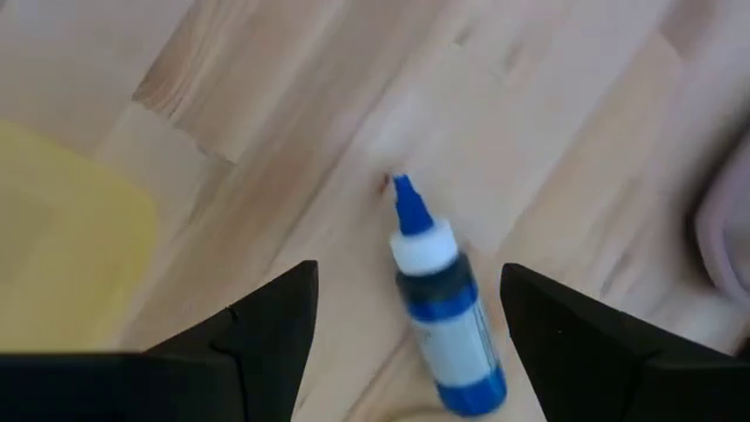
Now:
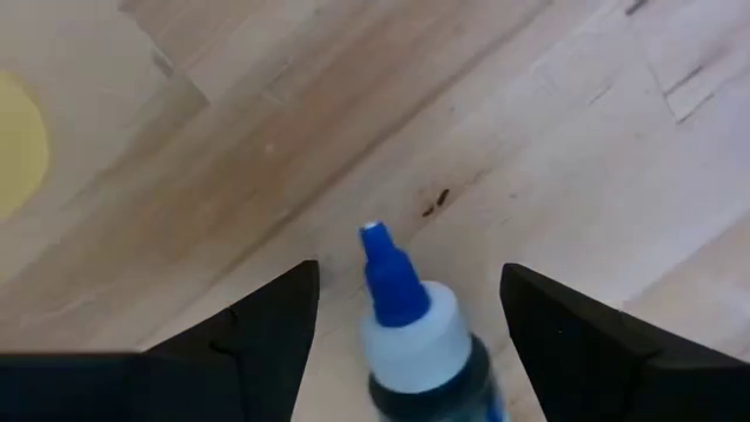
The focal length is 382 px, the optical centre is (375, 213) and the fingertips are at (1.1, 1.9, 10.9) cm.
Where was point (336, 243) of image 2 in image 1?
[331, 221]
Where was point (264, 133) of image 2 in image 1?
[272, 169]
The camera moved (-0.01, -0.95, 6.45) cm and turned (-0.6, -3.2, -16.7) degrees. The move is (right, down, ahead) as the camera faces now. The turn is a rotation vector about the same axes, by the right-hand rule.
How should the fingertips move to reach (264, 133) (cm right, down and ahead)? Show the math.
Match in image 1: (272, 169)
Lens distortion: small
Corrected for the turn = (272, 169) rotated by (0.6, 3.2, 16.7) degrees = (311, 141)
Shift in x = 311 - 264 = 47 px
Pixels from centre = 311 - 375 = -64 px
Depth = (focal length * move right - pixels from centre * move ahead) / shift = (382 * (-0.01) - (-64) * 6.45) / 47 = (-3.82 - (-412.8)) / 47 = 408.98 / 47 = 8.7 cm
Right of the camera = (x - centre x) * depth / focal length = (264 - 375) * 8.7 / 382 = -2.5 cm
Down from the camera = (y - centre y) * depth / focal length = (133 - 213) * 8.7 / 382 = -1.8 cm
From the fingertips = (right, down, depth) - fingertips = (-2.5, -1.8, 8.7) - (1.1, 1.9, 10.9) = (-3.6, -3.7, -2.2) cm
Would the fingertips close on that exact spot? no
